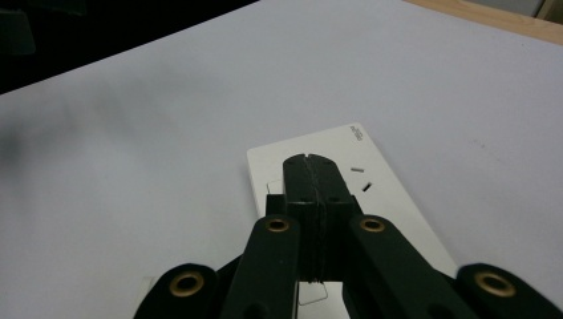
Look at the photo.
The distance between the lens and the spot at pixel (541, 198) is 17.8 cm.
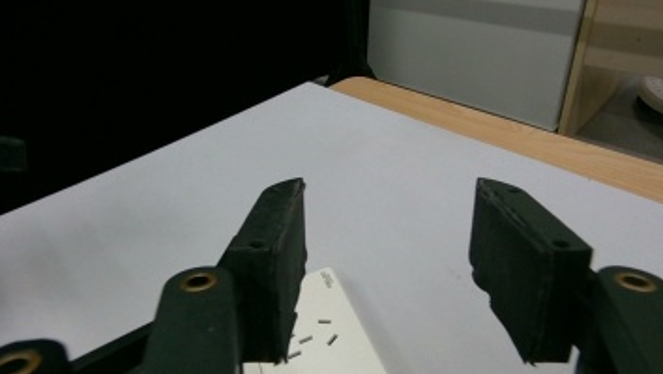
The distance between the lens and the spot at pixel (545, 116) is 140.8 cm.
